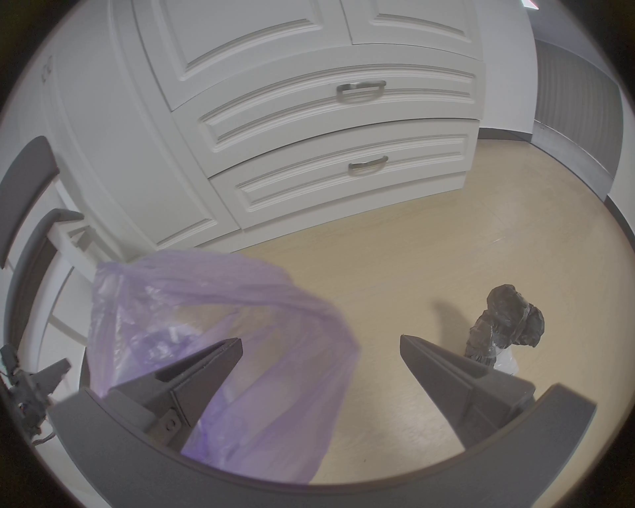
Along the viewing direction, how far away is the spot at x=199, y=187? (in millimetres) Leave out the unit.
372
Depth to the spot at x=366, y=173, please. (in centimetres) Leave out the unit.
42.7
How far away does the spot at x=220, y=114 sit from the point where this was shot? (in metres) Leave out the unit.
0.264
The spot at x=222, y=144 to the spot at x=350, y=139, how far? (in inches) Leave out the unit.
11.6
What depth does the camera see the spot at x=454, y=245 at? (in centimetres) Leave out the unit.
37.7
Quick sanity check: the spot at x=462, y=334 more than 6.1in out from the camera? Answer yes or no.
Yes.
